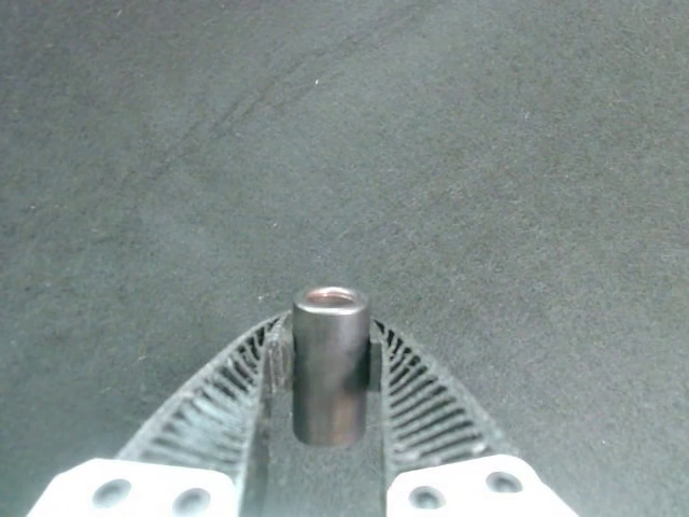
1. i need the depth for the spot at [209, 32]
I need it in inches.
Approx. 9.3 in
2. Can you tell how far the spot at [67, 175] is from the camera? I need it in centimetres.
Approx. 20.4 cm
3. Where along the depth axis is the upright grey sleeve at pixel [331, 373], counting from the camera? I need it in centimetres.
Approx. 12.3 cm
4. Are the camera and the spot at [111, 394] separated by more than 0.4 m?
No
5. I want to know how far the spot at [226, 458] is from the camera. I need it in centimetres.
Approx. 8.3 cm
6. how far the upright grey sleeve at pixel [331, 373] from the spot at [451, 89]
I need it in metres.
Approx. 0.156 m
